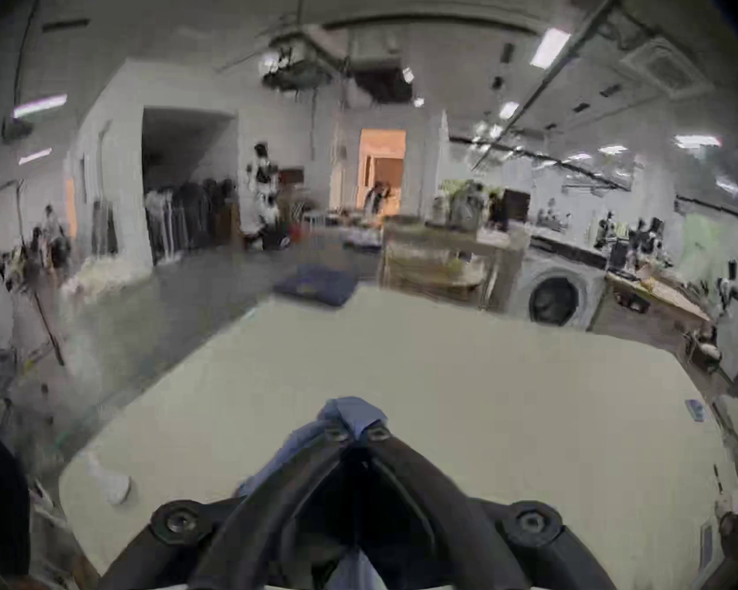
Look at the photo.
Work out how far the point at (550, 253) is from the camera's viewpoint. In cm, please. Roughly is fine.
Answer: around 120 centimeters
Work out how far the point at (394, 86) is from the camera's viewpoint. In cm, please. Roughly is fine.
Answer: around 411 centimeters
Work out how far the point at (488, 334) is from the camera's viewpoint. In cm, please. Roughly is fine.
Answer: around 82 centimeters
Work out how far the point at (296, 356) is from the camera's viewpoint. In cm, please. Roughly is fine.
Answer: around 62 centimeters
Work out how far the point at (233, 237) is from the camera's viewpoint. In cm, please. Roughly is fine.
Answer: around 423 centimeters
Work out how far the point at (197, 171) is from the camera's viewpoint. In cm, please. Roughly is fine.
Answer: around 419 centimeters
